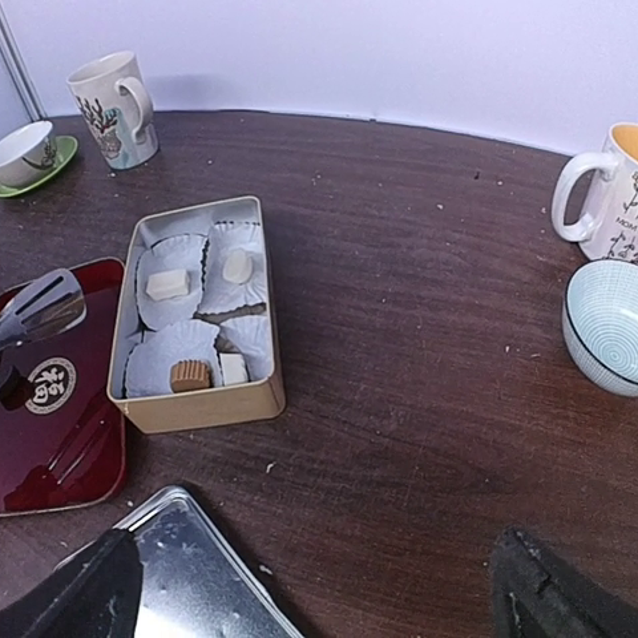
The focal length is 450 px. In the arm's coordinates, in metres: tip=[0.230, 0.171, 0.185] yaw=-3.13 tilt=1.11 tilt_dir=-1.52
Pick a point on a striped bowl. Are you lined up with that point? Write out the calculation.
Striped bowl: at (628, 331)
Where the gripper would land if lowered vertically: (344, 601)
Gap right in the picture ≈ 0.239 m
Gap up in the picture ≈ 0.159 m
Picture right, in the arm's axes = (cos(yaw), sin(yaw)) = (cos(-3.13), sin(-3.13)) = (-1.000, -0.012)
Picture up, in the arm's axes = (-sin(yaw), cos(yaw)) = (0.012, -1.000)
Move = gap right × picture right + gap up × picture up = 0.239 × (-1.000, -0.012) + 0.159 × (0.012, -1.000) = (-0.237, -0.162) m
Target = tip + move = (0.230, 0.171) + (-0.237, -0.162) = (-0.007, 0.009) m
Distance to move = √((-0.237)² + (-0.162)²) = 0.287 m
Lined up (within 0.02 m)? 0.287 ≥ 0.02, so no
